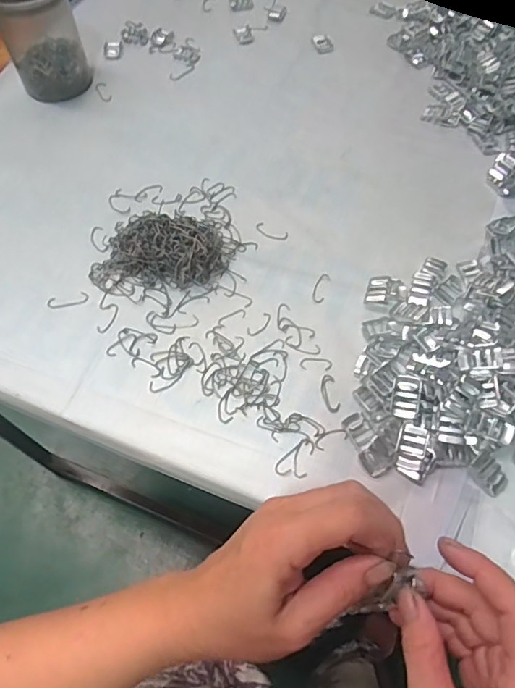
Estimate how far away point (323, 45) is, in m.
0.768
